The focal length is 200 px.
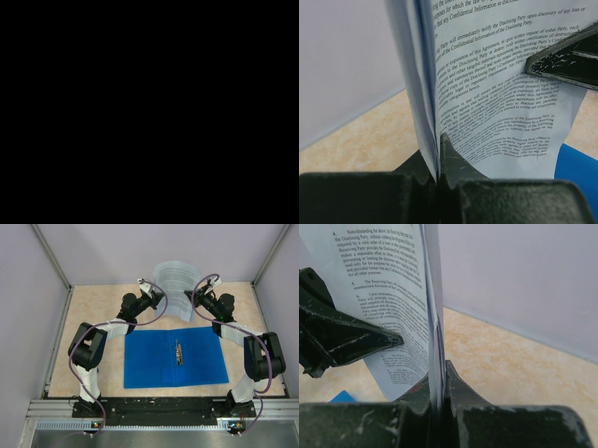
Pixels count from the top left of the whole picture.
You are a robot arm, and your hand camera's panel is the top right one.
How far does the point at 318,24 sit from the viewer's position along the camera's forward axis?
0.306m

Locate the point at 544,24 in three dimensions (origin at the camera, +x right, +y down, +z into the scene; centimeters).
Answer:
(7.0, -6.4, 15.1)

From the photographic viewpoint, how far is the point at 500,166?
0.724ft

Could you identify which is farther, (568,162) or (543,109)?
(568,162)

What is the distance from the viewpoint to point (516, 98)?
0.181m

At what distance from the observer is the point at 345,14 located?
33.2 cm

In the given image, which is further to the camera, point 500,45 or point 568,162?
point 568,162

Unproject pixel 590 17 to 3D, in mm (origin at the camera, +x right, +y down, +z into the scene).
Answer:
(104, -70, 153)

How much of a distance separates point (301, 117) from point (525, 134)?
1.241 ft

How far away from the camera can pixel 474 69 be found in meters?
0.143

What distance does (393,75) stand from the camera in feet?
1.599

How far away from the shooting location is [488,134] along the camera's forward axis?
190 millimetres

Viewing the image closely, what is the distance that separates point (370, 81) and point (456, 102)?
1.155 feet

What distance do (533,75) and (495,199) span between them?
6.38 inches

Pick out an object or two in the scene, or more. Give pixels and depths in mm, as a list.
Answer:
- files [498, 93]: 169 mm

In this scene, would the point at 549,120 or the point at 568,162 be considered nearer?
the point at 549,120

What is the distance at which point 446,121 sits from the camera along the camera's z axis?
0.477 ft

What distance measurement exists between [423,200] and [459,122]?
0.366 ft
